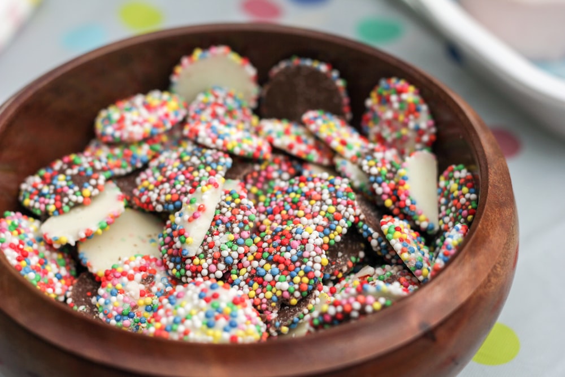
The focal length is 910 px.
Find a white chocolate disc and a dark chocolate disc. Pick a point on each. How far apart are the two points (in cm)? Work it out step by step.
White chocolate disc: pixel (215, 75), depth ≈ 33.6 cm
Dark chocolate disc: pixel (300, 94), depth ≈ 33.3 cm
Gap across the image ≈ 3.2 cm
Depth gap = 33.6 - 33.3 = 0.3 cm
Distance = √(gap across the image² + depth gap²) = √(3.2² + 0.3²) = 3.2 cm
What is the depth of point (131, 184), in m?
0.313
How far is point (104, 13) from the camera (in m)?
0.432
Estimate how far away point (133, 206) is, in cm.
30.7
